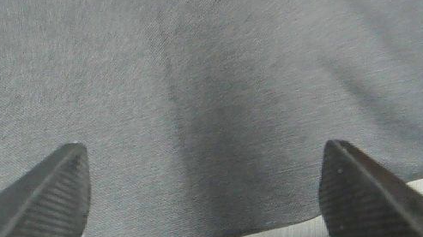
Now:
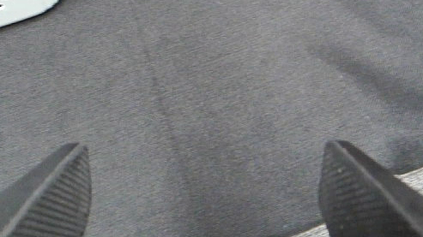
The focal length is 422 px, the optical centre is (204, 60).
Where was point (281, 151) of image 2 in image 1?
[276, 156]
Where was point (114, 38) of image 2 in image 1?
[134, 15]
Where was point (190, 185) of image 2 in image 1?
[190, 173]
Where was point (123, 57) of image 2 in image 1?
[141, 37]
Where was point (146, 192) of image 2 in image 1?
[151, 173]
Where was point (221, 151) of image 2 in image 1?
[223, 146]
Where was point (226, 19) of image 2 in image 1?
[246, 13]
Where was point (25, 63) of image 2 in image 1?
[44, 27]
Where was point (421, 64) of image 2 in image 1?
[420, 93]
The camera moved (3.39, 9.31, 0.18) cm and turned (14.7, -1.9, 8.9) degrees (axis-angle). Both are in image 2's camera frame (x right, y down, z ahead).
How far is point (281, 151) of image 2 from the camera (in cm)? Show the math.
Match in image 1: (276, 156)
Lens distortion: small
Corrected for the turn = (276, 156) rotated by (-14.7, 1.9, -8.9) degrees = (323, 265)
Parallax in y = 265 - 151 = 114 px
Pixels from centre = 265 - 60 = 205 px
Depth = (focal length * move down - pixels from centre * move ahead) / parallax = (422 * 9.31 - 205 * 0.18) / 114 = (3928.82 - 36.9) / 114 = 3891.92 / 114 = 34.1 cm
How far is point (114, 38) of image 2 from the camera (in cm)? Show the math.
Match in image 1: (134, 15)
Lens distortion: small
Corrected for the turn = (134, 15) rotated by (-14.7, 1.9, -8.9) degrees = (150, 134)
Parallax in y = 134 - 38 = 96 px
Pixels from centre = 134 - 60 = 74 px
Depth = (focal length * move down - pixels from centre * move ahead) / parallax = (422 * 9.31 - 74 * 0.18) / 96 = (3928.82 - 13.32) / 96 = 3915.5 / 96 = 40.8 cm
